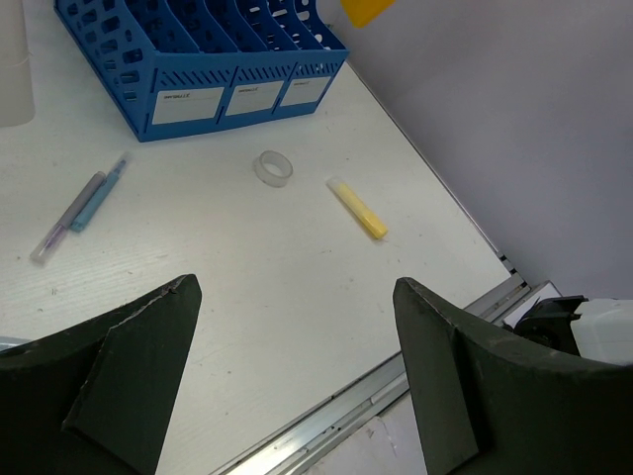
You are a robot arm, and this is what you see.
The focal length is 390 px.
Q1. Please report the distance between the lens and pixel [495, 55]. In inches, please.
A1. 27.0

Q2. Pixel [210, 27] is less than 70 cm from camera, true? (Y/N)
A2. Y

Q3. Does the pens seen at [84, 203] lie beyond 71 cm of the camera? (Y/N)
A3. N

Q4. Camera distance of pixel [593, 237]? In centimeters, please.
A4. 64.3

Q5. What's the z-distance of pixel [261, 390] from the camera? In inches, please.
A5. 15.1

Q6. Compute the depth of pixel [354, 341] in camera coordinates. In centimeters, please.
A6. 46.0

